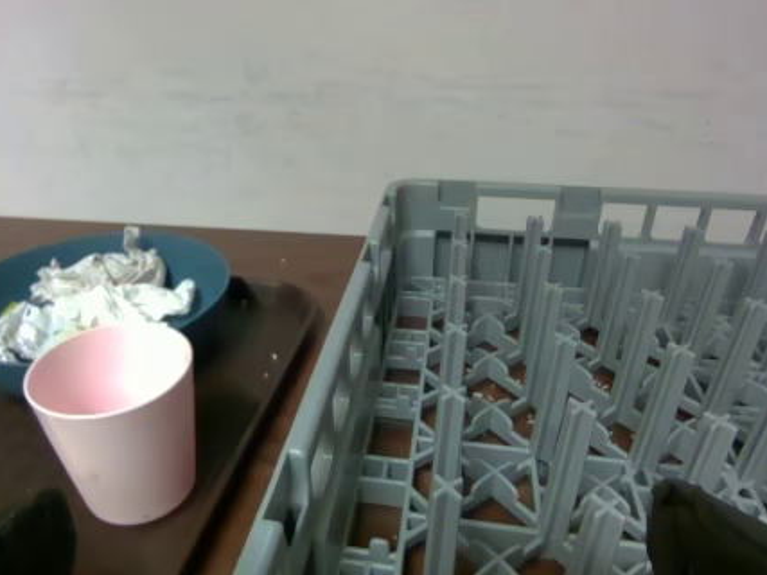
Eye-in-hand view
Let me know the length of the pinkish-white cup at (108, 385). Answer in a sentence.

I'd say 9.8 cm.

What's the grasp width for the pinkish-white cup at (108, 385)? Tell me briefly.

Roughly 6.6 cm.

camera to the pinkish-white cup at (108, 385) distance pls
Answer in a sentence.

I'd say 30.8 cm.

